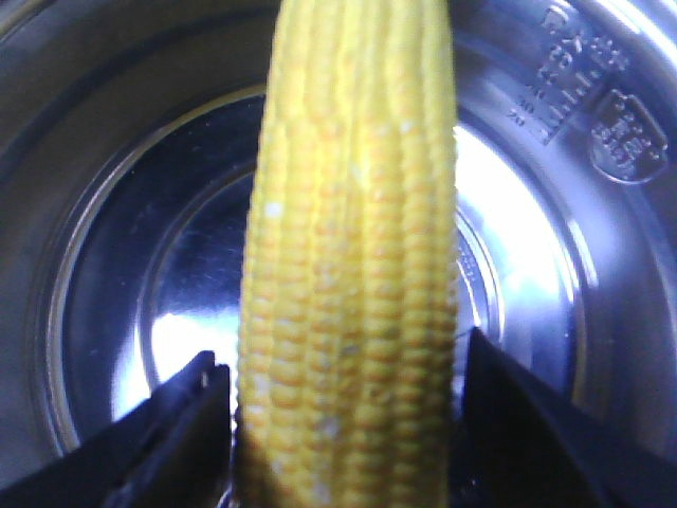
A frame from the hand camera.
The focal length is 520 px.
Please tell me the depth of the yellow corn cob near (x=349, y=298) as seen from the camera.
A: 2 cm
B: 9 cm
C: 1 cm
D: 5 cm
B: 9 cm
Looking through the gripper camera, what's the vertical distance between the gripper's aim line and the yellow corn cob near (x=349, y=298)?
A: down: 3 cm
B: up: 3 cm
B: up: 3 cm
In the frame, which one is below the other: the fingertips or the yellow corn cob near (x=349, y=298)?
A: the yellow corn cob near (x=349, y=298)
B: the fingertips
B: the fingertips
